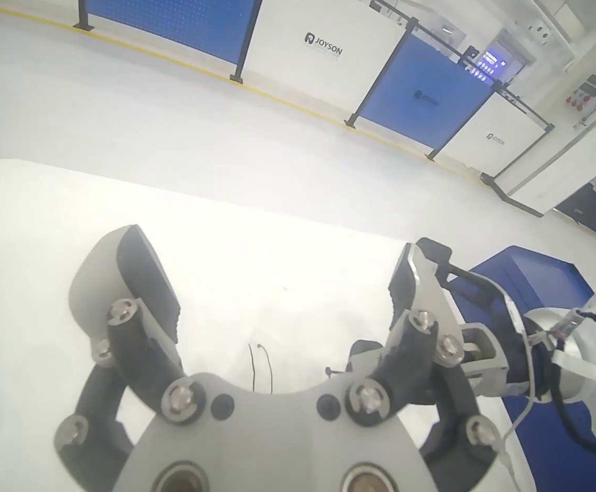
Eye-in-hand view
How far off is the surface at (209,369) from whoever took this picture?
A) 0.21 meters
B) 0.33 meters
B

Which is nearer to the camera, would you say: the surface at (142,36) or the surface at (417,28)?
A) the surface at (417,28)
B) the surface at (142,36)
B

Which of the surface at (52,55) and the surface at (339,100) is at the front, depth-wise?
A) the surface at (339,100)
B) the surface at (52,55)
B

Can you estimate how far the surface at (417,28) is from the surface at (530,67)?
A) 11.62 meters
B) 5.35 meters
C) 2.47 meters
C

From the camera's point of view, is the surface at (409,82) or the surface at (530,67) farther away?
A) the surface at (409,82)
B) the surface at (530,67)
B

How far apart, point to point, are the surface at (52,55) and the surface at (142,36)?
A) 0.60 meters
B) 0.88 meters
B

